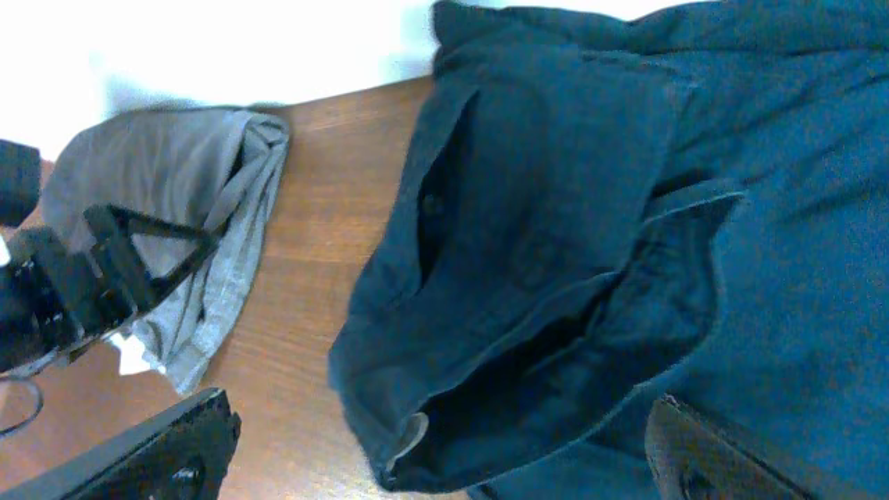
Measured against the claw, the grey garment at pixel (184, 165) lies left.
For alignment with the navy garment at pixel (618, 224), the direction of travel is right.
The axial distance from the jaws to the grey garment at pixel (184, 165) is 335 millimetres.
